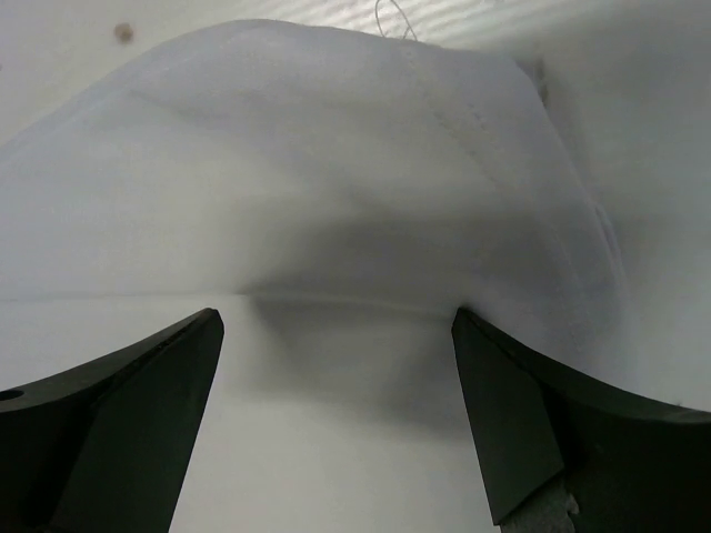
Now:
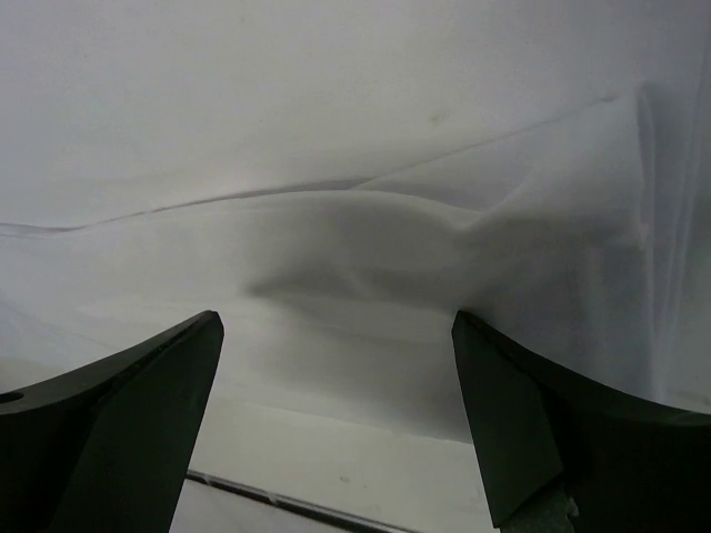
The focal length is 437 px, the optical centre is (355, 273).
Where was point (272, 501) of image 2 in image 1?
out of view
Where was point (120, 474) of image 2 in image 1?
on the gripper
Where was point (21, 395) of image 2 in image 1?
on the gripper
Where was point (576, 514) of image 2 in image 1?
on the gripper
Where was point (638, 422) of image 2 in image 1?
on the gripper
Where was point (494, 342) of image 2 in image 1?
on the gripper
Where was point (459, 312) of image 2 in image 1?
on the gripper
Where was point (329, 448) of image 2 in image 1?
out of view
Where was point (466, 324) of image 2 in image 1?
on the gripper
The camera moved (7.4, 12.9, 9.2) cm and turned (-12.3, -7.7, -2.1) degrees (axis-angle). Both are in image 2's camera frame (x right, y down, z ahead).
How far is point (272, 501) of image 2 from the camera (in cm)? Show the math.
Same point in image 1: out of view, so can't triangulate
Depth by eye ≈ 31.8 cm
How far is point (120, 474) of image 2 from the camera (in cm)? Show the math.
Same point in image 1: it moves with the camera, so can't triangulate
Depth by eye ≈ 8.6 cm
